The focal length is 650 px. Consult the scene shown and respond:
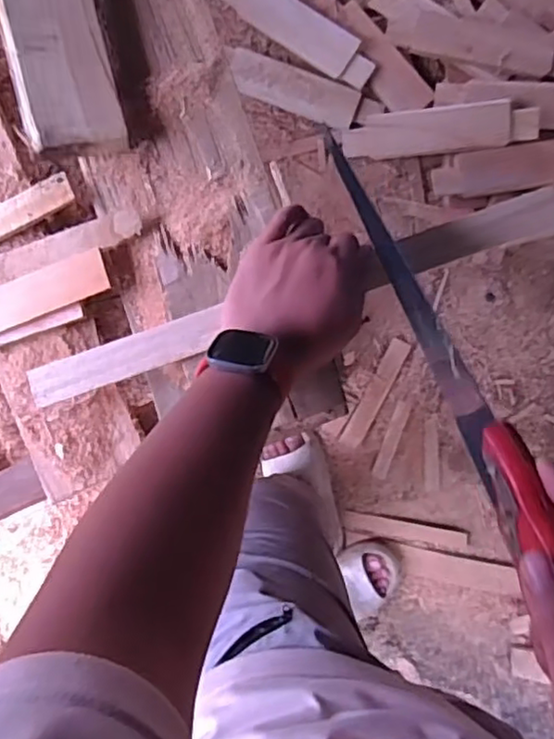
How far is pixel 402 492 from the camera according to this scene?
1243 mm

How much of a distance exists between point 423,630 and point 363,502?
265mm

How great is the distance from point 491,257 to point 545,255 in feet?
0.314

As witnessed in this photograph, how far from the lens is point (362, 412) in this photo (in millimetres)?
1239

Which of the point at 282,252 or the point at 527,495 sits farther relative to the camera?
the point at 282,252

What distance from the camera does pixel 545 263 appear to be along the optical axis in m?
1.198

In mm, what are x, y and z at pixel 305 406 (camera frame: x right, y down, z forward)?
(23, 30, 533)

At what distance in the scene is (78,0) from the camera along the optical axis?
1.813ft

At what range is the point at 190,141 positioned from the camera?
577 mm

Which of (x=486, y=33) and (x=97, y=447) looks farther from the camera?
(x=486, y=33)

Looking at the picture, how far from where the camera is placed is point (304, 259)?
19.36 inches

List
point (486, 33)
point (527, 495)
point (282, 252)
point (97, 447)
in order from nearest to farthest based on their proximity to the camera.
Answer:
point (527, 495)
point (282, 252)
point (97, 447)
point (486, 33)

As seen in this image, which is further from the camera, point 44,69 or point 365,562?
point 365,562

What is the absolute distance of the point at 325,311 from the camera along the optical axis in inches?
19.16

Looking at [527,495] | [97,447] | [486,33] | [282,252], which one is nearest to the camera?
[527,495]

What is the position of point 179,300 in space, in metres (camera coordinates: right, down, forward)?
(-0.082, -0.058, 0.542)

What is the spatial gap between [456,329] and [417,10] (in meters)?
0.607

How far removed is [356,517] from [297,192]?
64.5cm

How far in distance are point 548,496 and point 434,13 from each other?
116.6 cm

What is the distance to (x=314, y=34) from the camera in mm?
1209

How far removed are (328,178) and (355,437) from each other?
0.503 meters

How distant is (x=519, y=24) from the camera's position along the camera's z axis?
1192 millimetres

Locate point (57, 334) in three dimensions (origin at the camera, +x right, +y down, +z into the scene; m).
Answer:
(-0.191, -0.030, 0.569)
